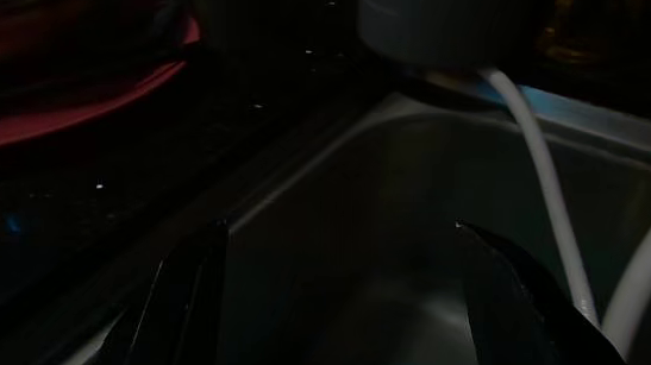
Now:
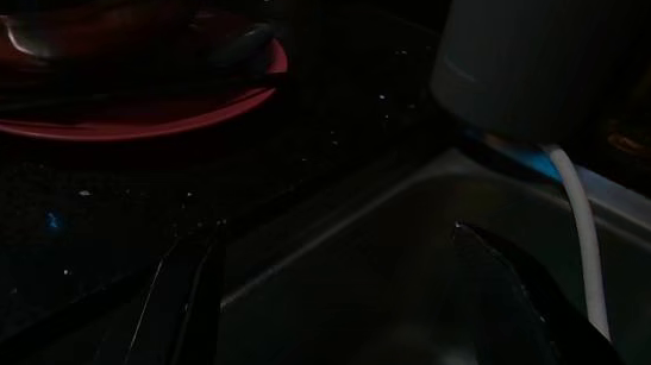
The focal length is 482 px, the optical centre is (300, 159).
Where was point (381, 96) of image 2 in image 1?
[307, 51]
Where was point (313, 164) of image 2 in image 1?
[235, 132]
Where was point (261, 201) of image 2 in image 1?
[178, 179]
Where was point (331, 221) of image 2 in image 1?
[268, 188]
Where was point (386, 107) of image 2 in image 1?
[313, 60]
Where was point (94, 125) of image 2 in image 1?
out of view
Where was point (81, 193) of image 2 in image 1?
out of view
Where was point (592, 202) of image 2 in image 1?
[539, 120]
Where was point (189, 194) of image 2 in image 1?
[99, 186]
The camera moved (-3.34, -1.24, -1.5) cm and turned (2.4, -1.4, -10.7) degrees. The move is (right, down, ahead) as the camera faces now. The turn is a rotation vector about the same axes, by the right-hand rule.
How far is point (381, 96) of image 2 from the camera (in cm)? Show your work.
Match in image 1: (307, 51)
Lens distortion: small
Corrected for the turn = (307, 51) rotated by (-2.4, 1.4, 10.7) degrees = (337, 76)
Shift in x = 337 - 381 = -44 px
Pixels from centre = 337 - 300 = 37 px
Depth = (focal length · move right - pixels from centre · move ahead) / shift = (482 · (-3.34) - 37 · (-1.5)) / (-44) = (-1609.88 - (-55.5)) / (-44) = -1554.38 / (-44) = 35.3 cm
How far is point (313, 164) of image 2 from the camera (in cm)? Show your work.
Match in image 1: (235, 132)
Lens distortion: small
Corrected for the turn = (235, 132) rotated by (-2.4, 1.4, 10.7) degrees = (251, 142)
Shift in x = 251 - 313 = -62 px
Pixels from centre = 251 - 300 = -49 px
Depth = (focal length · move right - pixels from centre · move ahead) / shift = (482 · (-3.34) - (-49) · (-1.5)) / (-62) = (-1609.88 - 73.5) / (-62) = -1683.38 / (-62) = 27.2 cm
